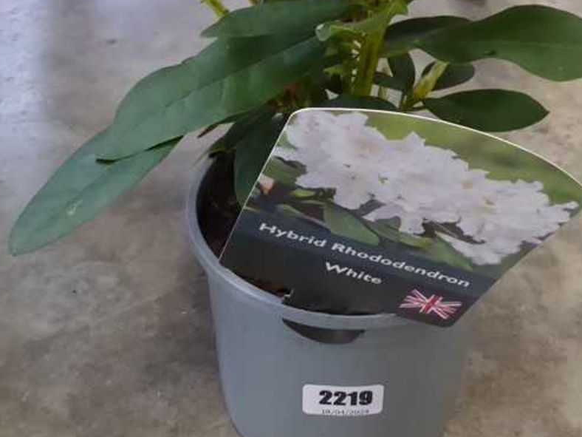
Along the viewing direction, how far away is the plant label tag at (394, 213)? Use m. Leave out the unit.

0.722

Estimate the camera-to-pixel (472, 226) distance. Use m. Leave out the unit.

0.720

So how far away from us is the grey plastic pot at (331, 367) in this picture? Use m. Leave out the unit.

0.819

